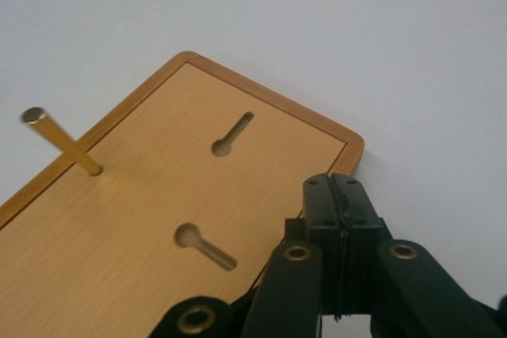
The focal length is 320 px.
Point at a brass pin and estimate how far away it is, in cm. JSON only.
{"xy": [36, 116], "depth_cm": 11.4}
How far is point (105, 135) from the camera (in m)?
0.157
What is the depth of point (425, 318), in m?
0.052
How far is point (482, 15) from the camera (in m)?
0.246
